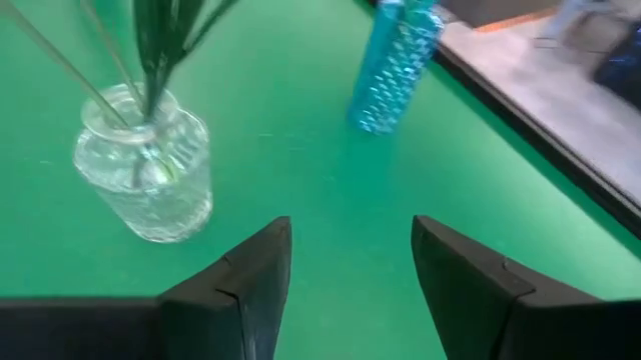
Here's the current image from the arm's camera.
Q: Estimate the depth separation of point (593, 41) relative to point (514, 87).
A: 0.607 m
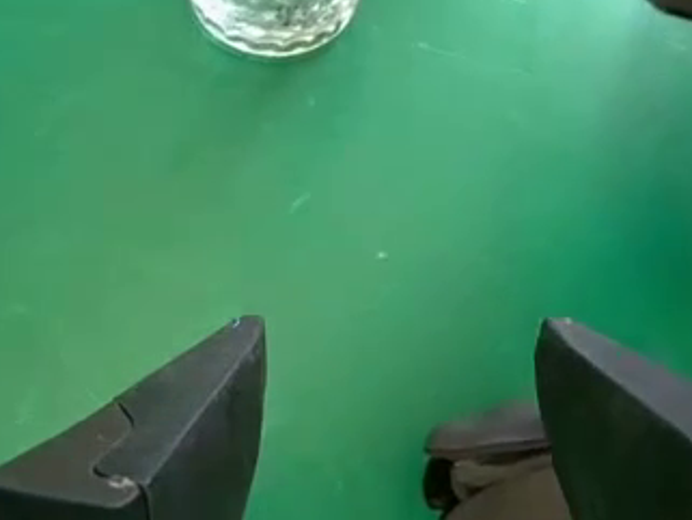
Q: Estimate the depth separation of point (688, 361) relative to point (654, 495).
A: 0.162 m
